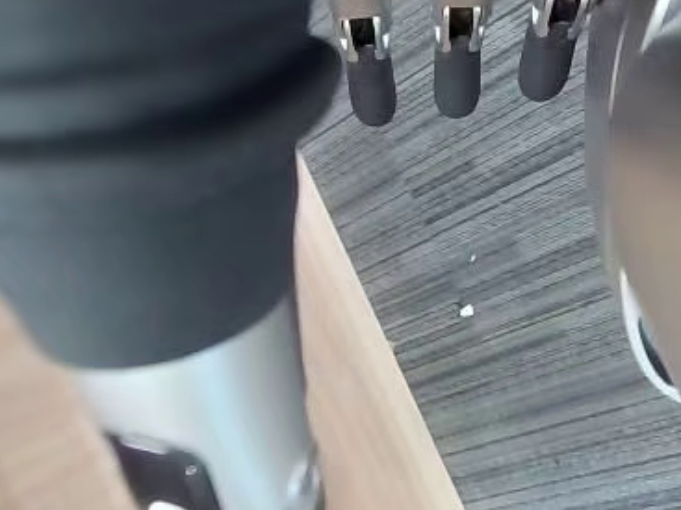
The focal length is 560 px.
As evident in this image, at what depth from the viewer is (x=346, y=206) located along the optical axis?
2.300 feet

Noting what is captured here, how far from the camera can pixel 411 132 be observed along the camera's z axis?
63.6 centimetres

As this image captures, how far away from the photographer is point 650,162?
3.46 inches

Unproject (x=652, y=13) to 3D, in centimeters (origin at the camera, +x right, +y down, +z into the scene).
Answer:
(6.2, -4.8, 10.4)

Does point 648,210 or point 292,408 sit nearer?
point 292,408

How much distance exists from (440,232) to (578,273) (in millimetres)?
160

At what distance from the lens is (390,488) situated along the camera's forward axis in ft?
2.192

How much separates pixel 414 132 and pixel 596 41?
0.510 metres

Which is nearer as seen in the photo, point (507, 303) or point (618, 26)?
point (618, 26)

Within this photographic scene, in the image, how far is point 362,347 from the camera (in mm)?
669

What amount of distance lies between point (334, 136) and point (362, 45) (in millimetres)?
546

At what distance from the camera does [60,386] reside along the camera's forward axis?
735 mm

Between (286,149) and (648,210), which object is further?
(648,210)

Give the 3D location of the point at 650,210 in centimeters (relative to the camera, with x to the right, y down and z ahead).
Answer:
(5.0, -0.7, 8.6)

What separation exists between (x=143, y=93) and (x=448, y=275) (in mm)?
622

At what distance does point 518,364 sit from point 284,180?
620mm

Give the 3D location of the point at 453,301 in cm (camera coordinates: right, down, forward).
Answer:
(13.3, 5.4, 65.0)

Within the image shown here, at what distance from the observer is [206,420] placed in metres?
0.055

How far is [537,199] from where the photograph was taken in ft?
1.885

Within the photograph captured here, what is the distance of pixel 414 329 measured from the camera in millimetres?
684

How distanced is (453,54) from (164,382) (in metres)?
0.153

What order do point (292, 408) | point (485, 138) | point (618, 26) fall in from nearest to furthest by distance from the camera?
point (292, 408)
point (618, 26)
point (485, 138)

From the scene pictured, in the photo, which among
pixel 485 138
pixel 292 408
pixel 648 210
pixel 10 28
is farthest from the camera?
pixel 485 138
